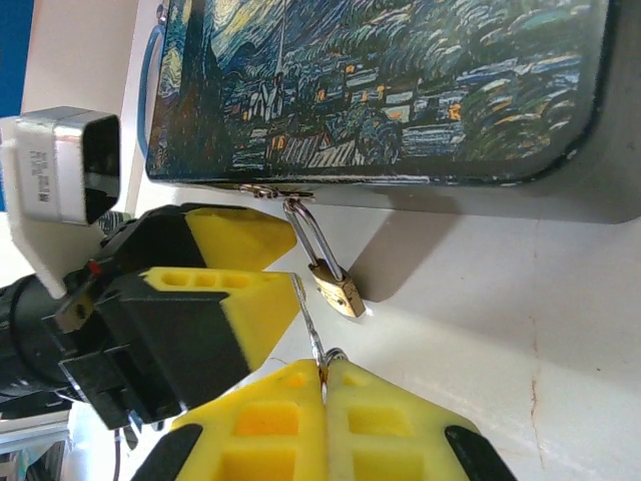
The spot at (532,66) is 0.086 m above the table.
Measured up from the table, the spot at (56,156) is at 0.144 m.
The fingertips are 0.098 m off the table.
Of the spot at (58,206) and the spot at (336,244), the spot at (58,206) is higher.
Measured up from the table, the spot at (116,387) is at 0.114 m.
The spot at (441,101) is 0.086 m above the table.
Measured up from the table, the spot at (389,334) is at 0.000 m.
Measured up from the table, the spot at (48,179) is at 0.145 m.
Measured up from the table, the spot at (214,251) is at 0.058 m.
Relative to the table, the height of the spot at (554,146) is 0.086 m.
